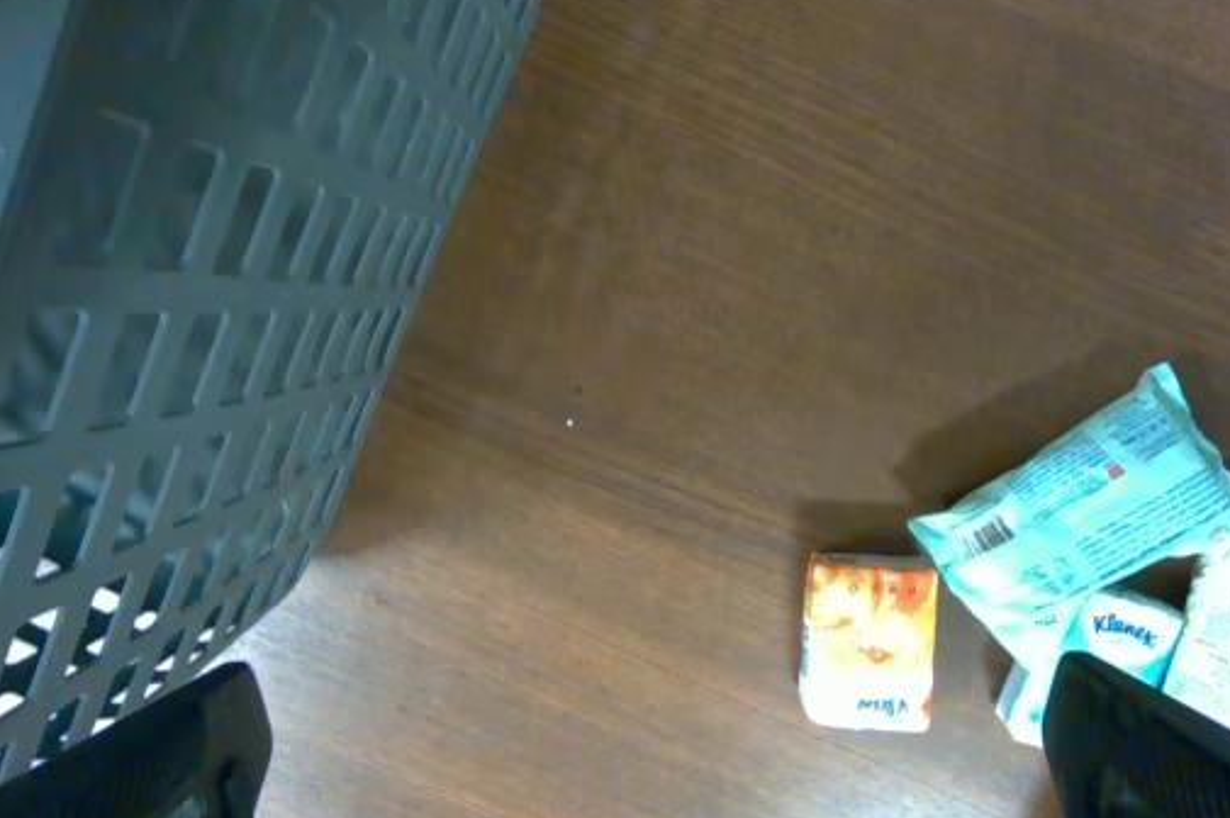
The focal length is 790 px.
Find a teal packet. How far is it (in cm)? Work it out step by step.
Pixel: (1124, 497)
Edge pixels: (964, 606), (1213, 448)
Size in the image = sqrt((1213 - 964)^2 + (606 - 448)^2) = 295 px
Physical size ≈ 11.7 cm
Distance = focal length * physical size / size in the image = 790 * 11.7 / 295 = 31.3 cm
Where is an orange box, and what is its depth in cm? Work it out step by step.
Pixel: (868, 624)
Edge pixels: (863, 729), (872, 557)
Size in the image = sqrt((872 - 863)^2 + (729 - 557)^2) = 172 px
Physical size ≈ 7.8 cm
Distance = focal length * physical size / size in the image = 790 * 7.8 / 172 = 35.8 cm
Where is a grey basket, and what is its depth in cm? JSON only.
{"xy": [186, 152], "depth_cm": 15.9}
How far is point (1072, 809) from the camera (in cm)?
8.8
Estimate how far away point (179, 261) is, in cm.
17.4
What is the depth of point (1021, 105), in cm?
34.2
